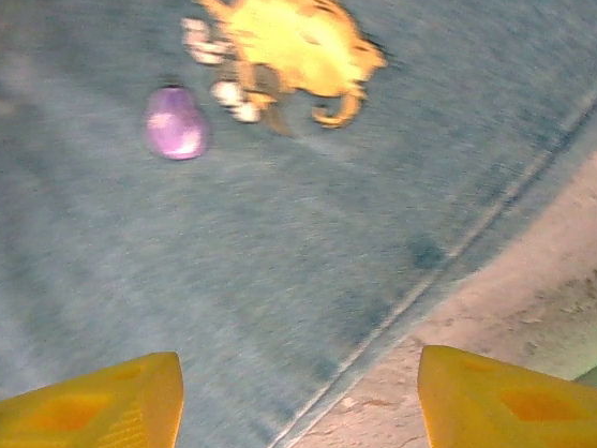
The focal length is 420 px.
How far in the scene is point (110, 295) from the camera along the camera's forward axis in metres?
0.184

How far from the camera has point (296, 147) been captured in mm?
138

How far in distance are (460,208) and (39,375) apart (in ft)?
0.739

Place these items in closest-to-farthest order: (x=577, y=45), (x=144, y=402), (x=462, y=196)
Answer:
(x=144, y=402) < (x=577, y=45) < (x=462, y=196)

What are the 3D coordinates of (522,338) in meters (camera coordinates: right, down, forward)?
(0.083, 0.042, 0.155)

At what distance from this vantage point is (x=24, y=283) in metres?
0.192

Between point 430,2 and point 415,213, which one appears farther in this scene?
point 415,213

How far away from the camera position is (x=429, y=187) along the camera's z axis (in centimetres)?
13.5

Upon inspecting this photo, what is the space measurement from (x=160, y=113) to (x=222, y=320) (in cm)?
8.8

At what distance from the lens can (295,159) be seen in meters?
0.140

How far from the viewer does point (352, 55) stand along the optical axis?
0.398ft

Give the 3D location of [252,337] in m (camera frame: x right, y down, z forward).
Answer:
(-0.020, 0.048, 0.179)

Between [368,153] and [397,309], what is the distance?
0.061m

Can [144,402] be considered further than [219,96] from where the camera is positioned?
No

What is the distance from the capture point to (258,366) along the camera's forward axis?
0.185m

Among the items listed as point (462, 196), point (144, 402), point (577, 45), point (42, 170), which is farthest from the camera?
point (42, 170)

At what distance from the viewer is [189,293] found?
17.5 cm

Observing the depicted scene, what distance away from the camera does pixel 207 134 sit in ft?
0.467

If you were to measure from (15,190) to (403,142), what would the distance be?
155 millimetres

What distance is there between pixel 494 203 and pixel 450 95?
3.8 centimetres

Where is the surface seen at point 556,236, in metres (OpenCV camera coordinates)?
(0.084, 0.004, 0.135)

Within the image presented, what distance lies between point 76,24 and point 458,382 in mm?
151

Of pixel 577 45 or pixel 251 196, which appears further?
pixel 251 196
